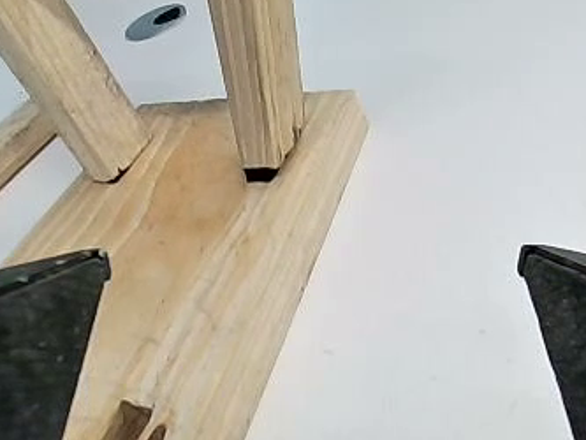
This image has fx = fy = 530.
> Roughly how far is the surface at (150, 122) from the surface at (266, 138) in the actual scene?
11.4 centimeters
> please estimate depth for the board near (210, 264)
20.5 centimeters
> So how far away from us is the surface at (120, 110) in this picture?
27.7 centimeters
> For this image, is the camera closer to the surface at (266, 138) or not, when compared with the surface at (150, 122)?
Yes
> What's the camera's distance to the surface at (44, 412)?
7.8 centimeters
